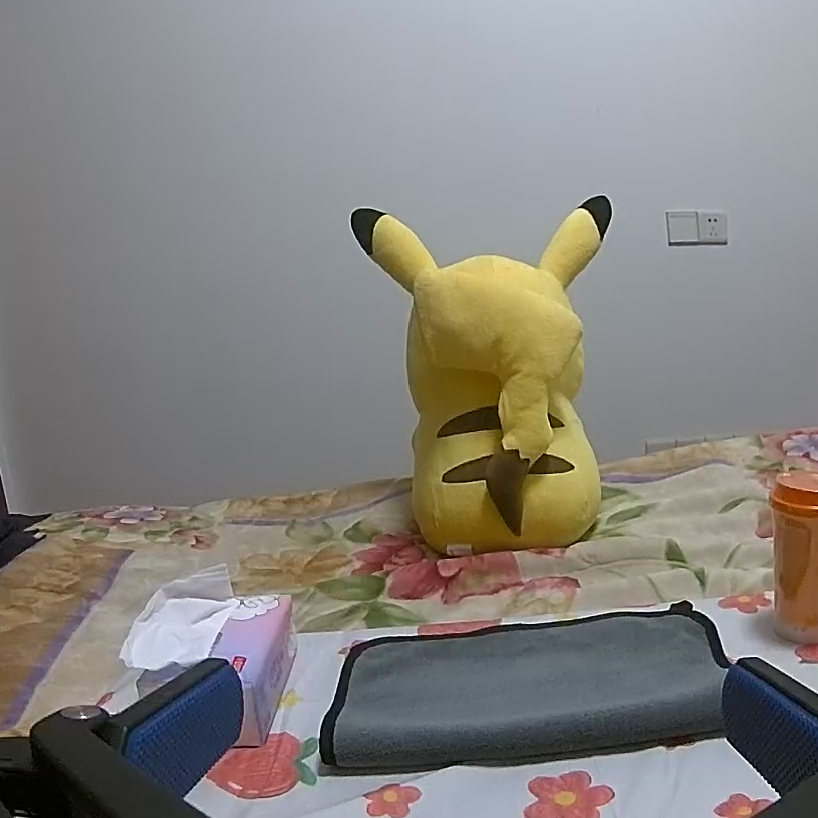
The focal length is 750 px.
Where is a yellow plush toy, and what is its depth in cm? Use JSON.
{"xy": [506, 466], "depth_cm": 84.4}
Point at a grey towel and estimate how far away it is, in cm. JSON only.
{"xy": [600, 683], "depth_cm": 53.8}
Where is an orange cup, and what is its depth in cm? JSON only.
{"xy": [817, 507], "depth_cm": 55.6}
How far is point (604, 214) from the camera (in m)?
1.00
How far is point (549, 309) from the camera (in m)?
0.84
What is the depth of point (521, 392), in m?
0.84
